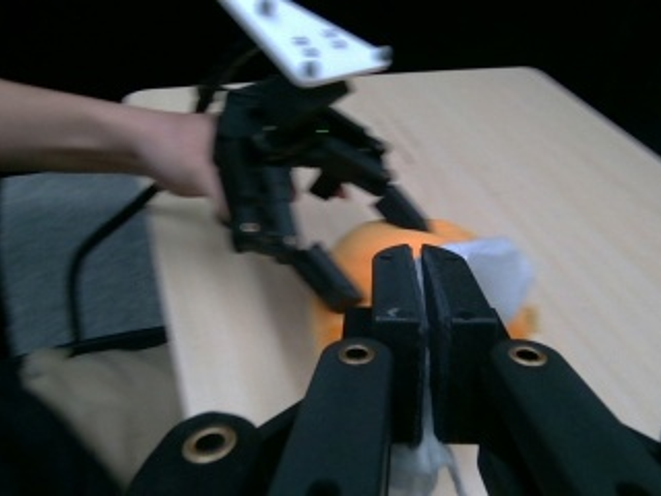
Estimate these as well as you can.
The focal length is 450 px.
Operator: Looking at this photo, is the spot at pixel (67, 184) or the spot at pixel (511, 401) farther from where the picture was taken? Reply in plain English.
Robot: Of the spot at pixel (67, 184) and the spot at pixel (511, 401), the more remote from the camera is the spot at pixel (67, 184).
Operator: Is the spot at pixel (294, 399) nearer to the camera than the spot at pixel (120, 474), or the other way round? Reply in plain English.
Robot: Checking the spot at pixel (120, 474) against the spot at pixel (294, 399), the one with less depth is the spot at pixel (294, 399).
Operator: ok so the spot at pixel (153, 187) and the spot at pixel (657, 170), which one is further away from the camera in this shot
Reply in plain English.
Robot: Ranking the spot at pixel (153, 187) and the spot at pixel (657, 170) by depth, the farther comes out as the spot at pixel (657, 170).
Operator: what is distance of the spot at pixel (488, 168) to the camera
Reply in plain English.
Robot: In camera coordinates, the spot at pixel (488, 168) has a depth of 490 mm.
